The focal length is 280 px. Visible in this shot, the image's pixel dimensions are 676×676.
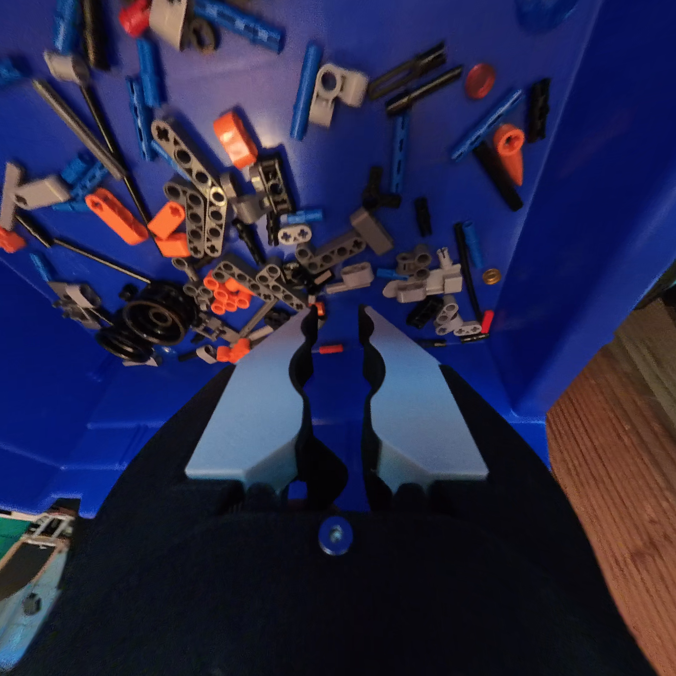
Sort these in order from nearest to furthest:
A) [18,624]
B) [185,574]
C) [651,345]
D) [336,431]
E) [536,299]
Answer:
1. [185,574]
2. [536,299]
3. [336,431]
4. [651,345]
5. [18,624]

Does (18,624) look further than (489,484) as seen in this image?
Yes

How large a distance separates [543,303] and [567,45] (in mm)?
80

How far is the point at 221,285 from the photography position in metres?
0.151

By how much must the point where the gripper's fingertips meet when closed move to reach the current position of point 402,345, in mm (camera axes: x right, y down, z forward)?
(24, 18, -48)

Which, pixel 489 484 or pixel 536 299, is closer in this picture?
pixel 489 484

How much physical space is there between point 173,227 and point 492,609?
0.154 m

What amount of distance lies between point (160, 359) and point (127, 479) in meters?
0.173

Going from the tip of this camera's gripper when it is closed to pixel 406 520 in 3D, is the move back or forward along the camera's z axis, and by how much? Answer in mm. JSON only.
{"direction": "back", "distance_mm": 101}

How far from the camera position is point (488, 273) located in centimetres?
13.9

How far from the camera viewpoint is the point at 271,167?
0.347ft

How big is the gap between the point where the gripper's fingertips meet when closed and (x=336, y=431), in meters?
0.070

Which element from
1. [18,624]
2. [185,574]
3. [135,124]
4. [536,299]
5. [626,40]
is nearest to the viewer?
[185,574]

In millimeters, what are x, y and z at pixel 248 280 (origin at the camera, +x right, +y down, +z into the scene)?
(-46, -29, 146)

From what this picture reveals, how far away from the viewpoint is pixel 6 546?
6.055 ft

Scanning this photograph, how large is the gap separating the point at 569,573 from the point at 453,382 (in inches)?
1.86

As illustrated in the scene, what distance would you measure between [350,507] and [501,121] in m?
0.169

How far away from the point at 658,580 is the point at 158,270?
0.433m

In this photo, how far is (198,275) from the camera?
149 mm

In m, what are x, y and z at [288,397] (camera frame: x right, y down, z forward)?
(-0.014, 0.017, 0.082)

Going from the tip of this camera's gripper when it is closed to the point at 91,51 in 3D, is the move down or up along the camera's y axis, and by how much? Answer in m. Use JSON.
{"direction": "up", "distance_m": 0.069}

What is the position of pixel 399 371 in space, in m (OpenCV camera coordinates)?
(0.020, 0.011, 0.091)

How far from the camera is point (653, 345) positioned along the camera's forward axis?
31.8 cm

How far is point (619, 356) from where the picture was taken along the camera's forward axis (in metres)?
0.304

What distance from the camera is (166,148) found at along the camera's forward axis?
10.0cm

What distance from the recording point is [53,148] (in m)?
0.109
